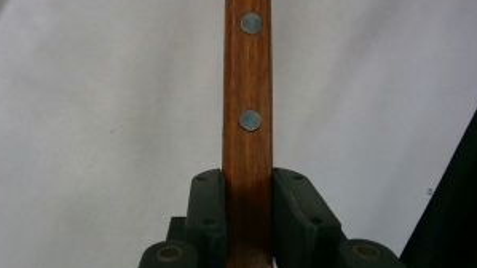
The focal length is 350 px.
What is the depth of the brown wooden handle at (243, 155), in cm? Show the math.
Actual span ≈ 1.2 cm
Endpoints: (222, 155), (272, 155)
Apparent span = 272 − 222 = 50 px
Depth = focal length × actual span / apparent span = 350 × 1.2 / 50 = 8.4 cm
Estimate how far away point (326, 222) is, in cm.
7.1
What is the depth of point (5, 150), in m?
0.150
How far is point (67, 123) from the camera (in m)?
0.152
